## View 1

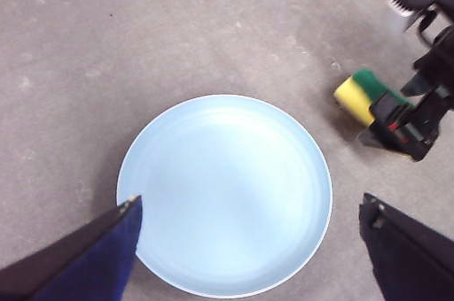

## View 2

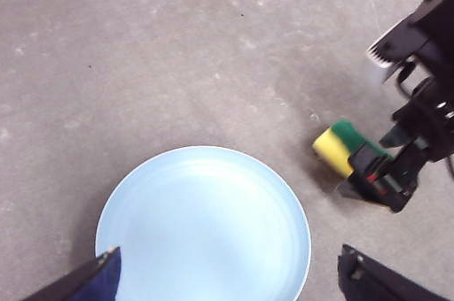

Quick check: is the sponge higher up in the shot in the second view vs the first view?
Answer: no
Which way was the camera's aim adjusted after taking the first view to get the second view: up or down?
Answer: up
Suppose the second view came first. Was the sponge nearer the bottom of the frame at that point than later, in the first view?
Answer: yes
